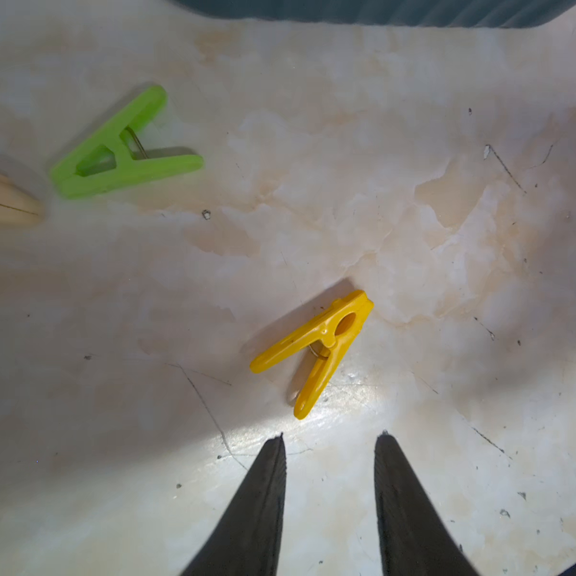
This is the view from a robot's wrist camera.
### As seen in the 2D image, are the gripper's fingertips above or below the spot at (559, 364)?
In the 2D image, the gripper's fingertips are below the spot at (559, 364).

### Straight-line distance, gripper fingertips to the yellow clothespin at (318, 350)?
Around 0.047 m to the yellow clothespin at (318, 350).

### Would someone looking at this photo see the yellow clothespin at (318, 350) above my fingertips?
Yes.

